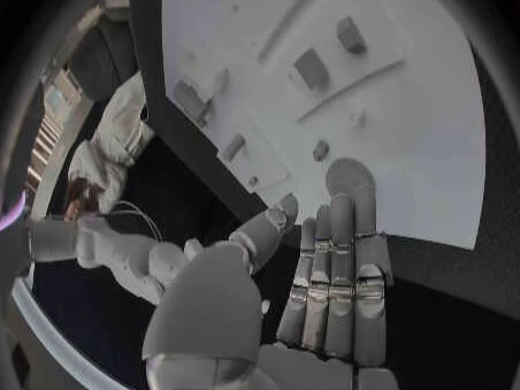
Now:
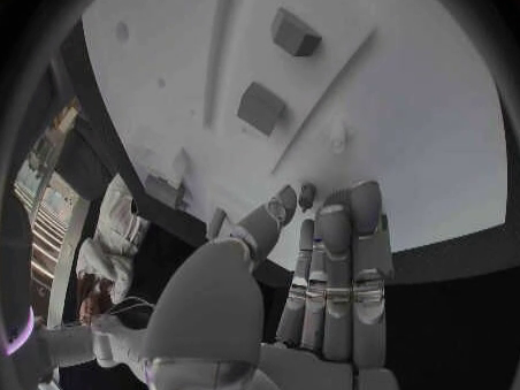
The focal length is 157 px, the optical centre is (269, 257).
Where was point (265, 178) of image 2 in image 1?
[290, 123]
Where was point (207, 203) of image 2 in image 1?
[230, 126]
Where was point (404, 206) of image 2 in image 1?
[394, 193]
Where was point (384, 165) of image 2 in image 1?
[386, 152]
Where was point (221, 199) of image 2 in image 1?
[245, 127]
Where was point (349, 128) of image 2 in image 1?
[368, 113]
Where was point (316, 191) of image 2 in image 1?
[329, 150]
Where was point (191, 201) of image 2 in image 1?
[211, 122]
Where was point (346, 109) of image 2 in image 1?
[370, 99]
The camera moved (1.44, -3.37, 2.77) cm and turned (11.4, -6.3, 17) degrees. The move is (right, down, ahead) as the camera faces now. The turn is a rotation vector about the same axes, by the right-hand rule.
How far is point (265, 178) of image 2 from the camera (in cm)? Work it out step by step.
Match in image 1: (290, 123)
Lens distortion: too large to triangulate
Depth ≈ 14.8 cm
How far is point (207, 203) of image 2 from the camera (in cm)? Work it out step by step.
Match in image 1: (230, 126)
Lens distortion: too large to triangulate
Depth ≈ 23.1 cm
